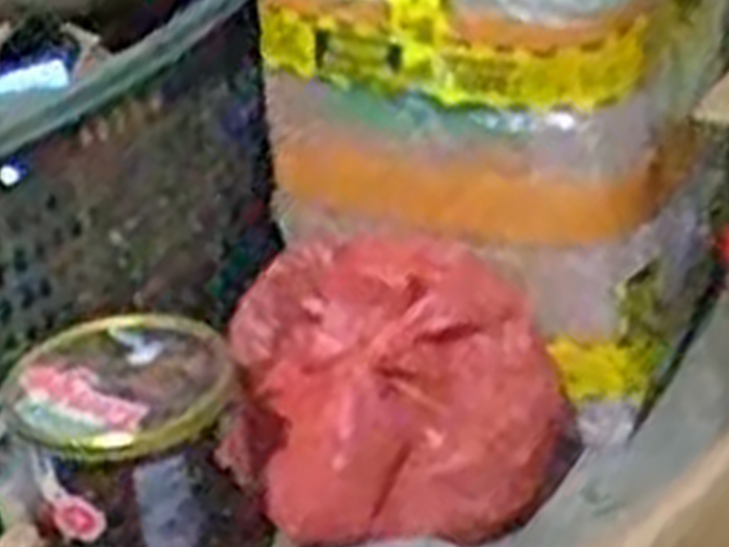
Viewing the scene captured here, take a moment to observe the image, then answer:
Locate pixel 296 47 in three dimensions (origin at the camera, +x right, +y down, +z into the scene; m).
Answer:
(-0.046, -0.151, 1.252)

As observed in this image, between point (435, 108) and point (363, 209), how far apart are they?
10.1 cm

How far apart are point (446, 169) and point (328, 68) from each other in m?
0.10

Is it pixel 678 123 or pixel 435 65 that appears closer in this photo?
pixel 435 65

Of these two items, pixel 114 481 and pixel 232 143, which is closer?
pixel 114 481

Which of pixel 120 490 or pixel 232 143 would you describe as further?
pixel 232 143

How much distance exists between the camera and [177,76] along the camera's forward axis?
1.25 metres

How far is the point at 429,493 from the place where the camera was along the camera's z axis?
123.7cm

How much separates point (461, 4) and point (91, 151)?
259 mm

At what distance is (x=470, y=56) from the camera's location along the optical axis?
1198mm

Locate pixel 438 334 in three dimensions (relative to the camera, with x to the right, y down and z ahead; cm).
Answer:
(4.7, 3.9, 119.7)

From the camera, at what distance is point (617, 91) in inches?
46.60

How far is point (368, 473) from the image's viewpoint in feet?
3.90

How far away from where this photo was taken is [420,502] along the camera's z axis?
1.24 metres

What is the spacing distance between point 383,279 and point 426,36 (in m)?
0.18

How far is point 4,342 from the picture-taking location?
1.21m

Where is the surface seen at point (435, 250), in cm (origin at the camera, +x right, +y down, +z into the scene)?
(4.8, -1.6, 127.5)

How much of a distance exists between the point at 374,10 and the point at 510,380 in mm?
257

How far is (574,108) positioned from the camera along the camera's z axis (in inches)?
46.78

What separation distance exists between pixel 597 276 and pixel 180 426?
0.30m

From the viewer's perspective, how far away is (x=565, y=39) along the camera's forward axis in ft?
3.83
